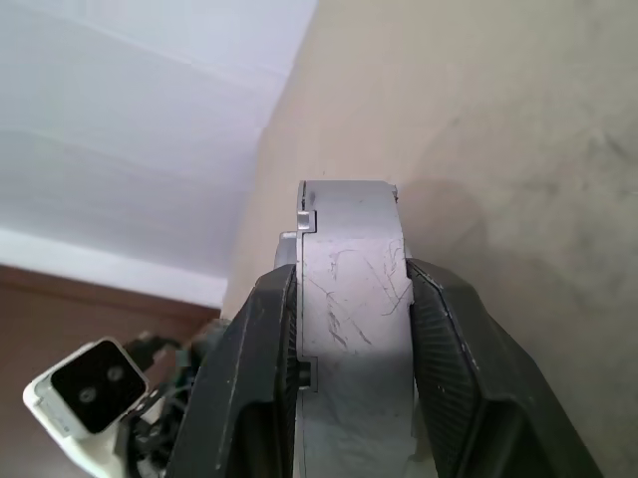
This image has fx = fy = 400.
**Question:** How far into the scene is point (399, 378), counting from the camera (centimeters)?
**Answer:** Roughly 8.1 centimeters from the viewpoint.

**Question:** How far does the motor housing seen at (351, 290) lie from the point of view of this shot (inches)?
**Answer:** 3.3 inches.

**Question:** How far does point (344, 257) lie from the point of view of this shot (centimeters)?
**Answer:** Close to 8.7 centimeters.

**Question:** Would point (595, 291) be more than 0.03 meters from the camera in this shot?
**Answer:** Yep

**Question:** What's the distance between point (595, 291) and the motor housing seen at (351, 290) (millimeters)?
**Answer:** 49 millimeters or so.

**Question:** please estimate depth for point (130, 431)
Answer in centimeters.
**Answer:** Roughly 21.7 centimeters from the viewpoint.

